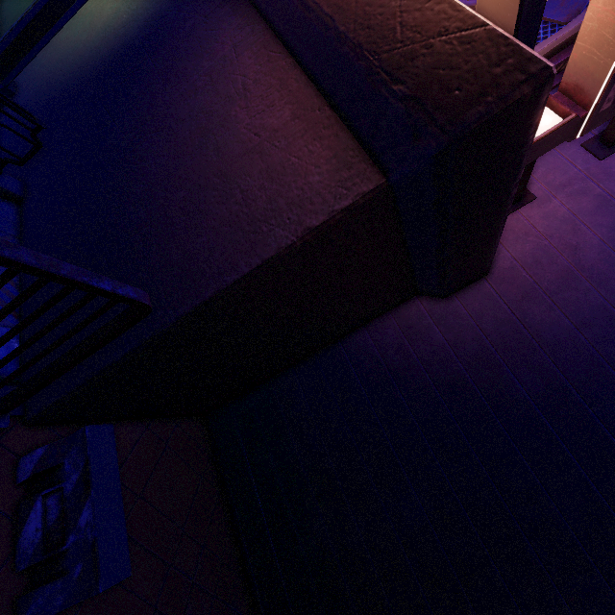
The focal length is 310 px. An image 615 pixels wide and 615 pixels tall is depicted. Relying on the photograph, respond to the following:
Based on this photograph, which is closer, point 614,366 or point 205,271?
point 205,271

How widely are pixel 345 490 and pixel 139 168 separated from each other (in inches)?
215

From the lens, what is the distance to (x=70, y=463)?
317cm

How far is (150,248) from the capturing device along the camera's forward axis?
3467 mm

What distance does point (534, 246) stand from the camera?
15.2 feet

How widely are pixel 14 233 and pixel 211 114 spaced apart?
375 cm

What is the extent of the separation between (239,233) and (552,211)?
475 centimetres

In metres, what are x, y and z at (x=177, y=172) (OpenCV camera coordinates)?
(-1.54, -1.60, 3.65)

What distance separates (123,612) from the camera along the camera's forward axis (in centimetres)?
342

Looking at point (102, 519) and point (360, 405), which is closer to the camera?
point (102, 519)

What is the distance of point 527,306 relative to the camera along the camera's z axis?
4.47 metres

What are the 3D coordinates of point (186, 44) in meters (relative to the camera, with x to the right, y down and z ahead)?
(-1.71, -3.73, 4.36)

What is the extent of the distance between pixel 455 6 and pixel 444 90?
745mm

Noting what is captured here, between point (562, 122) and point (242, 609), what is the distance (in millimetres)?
7759

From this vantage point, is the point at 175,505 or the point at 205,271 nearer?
the point at 205,271

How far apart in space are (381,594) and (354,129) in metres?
5.77

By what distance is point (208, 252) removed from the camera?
309 centimetres

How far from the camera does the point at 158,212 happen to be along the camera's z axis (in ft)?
11.8

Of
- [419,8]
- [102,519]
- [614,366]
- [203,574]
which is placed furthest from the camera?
[203,574]

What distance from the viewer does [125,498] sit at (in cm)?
406

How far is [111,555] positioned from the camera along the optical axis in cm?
284

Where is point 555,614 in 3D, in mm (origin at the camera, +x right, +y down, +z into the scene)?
(2865, 3541, 3547)

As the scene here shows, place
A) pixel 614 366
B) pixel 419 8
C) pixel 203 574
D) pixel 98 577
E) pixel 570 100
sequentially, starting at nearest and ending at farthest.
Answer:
pixel 419 8, pixel 98 577, pixel 570 100, pixel 614 366, pixel 203 574
